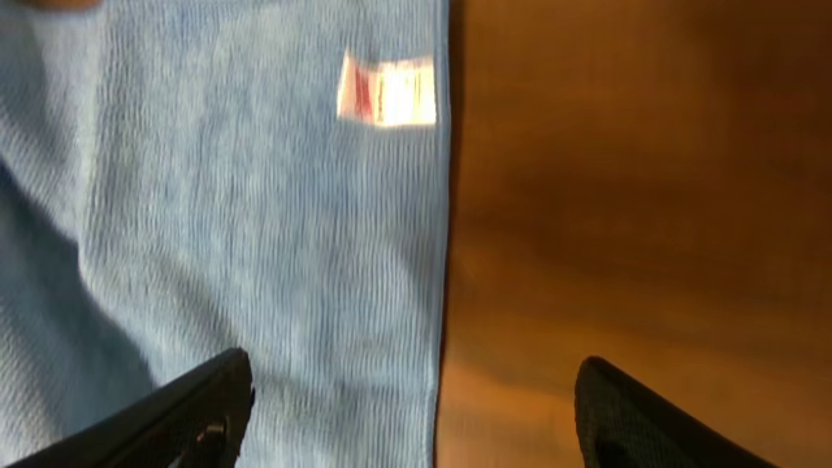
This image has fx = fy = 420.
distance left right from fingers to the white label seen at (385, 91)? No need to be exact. 0.01 meters left to line up with the white label seen at (385, 91).
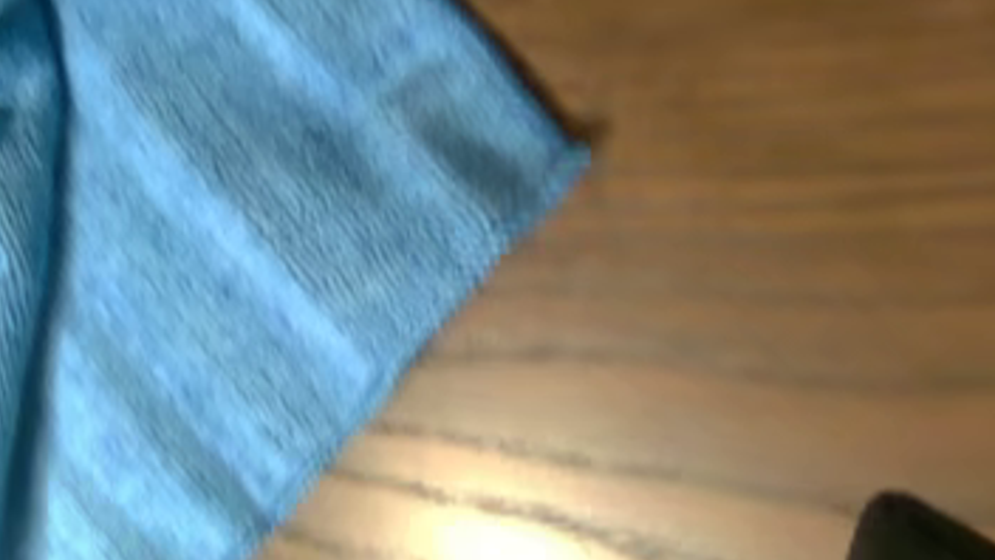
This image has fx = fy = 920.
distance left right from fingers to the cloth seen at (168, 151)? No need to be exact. 0.06 meters left to line up with the cloth seen at (168, 151).
